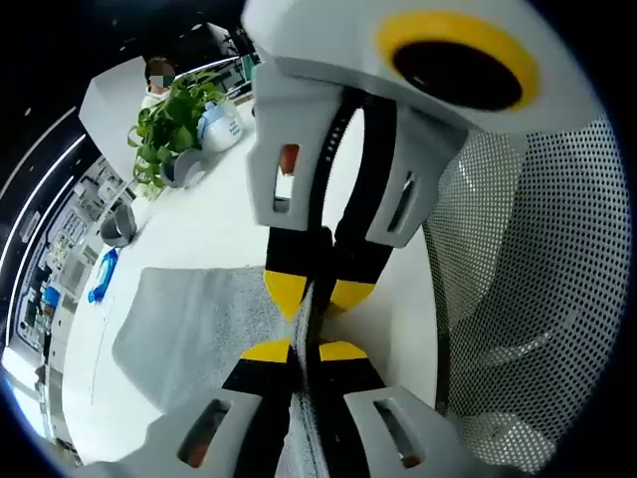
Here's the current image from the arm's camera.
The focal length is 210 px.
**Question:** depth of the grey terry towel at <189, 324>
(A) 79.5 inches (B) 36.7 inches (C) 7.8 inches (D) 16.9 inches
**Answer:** C

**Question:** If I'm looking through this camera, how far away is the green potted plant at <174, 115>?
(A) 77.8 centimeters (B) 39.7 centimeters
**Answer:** B

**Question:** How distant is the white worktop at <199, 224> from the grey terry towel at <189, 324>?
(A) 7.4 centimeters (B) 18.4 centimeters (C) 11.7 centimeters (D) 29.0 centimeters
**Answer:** B

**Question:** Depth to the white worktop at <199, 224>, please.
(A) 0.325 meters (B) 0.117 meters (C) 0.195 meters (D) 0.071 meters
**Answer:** A

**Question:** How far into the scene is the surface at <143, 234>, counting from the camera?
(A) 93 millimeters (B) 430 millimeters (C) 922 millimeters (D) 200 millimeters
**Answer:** B

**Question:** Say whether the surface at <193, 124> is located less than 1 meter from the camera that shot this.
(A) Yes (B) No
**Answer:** A

